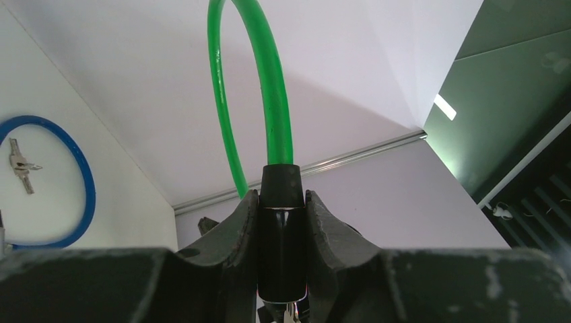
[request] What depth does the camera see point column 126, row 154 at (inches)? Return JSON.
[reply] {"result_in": 26}
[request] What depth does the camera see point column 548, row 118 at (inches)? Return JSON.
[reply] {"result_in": 64}
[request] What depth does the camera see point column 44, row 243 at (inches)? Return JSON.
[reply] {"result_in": 14}
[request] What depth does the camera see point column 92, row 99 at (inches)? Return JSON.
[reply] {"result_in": 23}
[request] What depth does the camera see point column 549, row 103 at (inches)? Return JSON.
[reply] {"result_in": 63}
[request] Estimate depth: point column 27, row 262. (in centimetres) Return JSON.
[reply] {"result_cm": 3}
